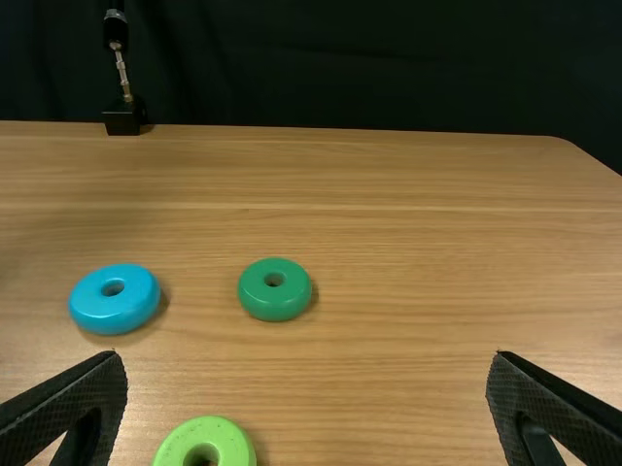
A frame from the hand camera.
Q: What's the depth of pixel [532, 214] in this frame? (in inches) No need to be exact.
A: It's roughly 17 inches from the lens.
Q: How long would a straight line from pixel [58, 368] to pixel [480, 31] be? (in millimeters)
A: Close to 705 millimeters.
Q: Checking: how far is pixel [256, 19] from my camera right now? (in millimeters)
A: That's 606 millimeters.
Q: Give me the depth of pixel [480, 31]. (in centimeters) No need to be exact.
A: 60 centimeters from the camera.
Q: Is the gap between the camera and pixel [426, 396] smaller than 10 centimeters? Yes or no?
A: no
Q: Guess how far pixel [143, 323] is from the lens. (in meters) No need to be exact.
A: I'd say 0.28 meters.
